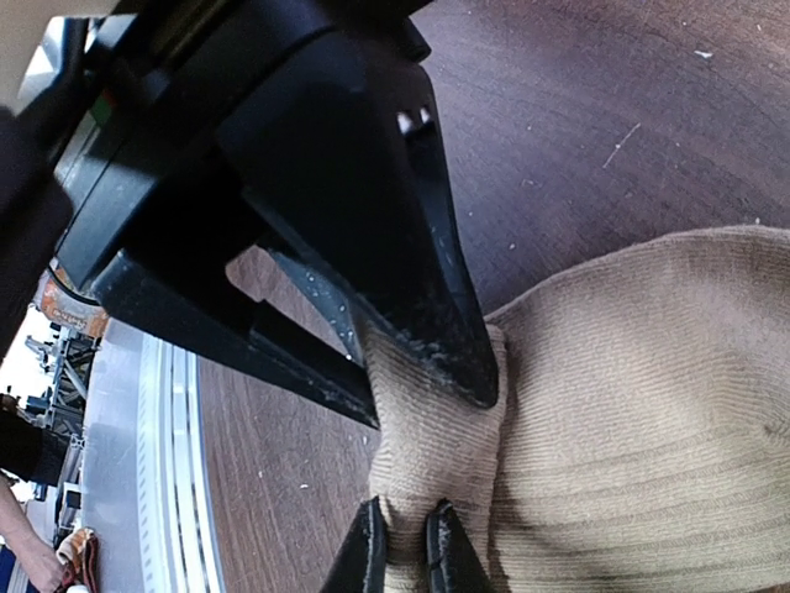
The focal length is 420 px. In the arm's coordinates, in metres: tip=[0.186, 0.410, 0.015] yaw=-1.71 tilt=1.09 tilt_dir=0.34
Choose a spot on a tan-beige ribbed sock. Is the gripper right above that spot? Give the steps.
Tan-beige ribbed sock: at (626, 468)
Going straight down, the gripper lands at: (430, 516)
Gap right in the image: about 0.052 m
Gap up in the image: about 0.006 m
Image right, in the arm's axes = (cos(yaw), sin(yaw)) = (cos(-1.71), sin(-1.71)) = (-0.139, -0.990)
Image up, in the arm's axes = (-sin(yaw), cos(yaw)) = (0.990, -0.139)
Move = gap right * image right + gap up * image up = 0.052 * (-0.139, -0.990) + 0.006 * (0.990, -0.139) = (-0.001, -0.052) m
New position = tip + move = (0.186, 0.410) + (-0.001, -0.052) = (0.185, 0.358) m
Distance to move = sqrt((-0.001)^2 + (-0.052)^2) = 0.052 m
Lined up (within 0.02 m)? 0.052 >= 0.02, so no
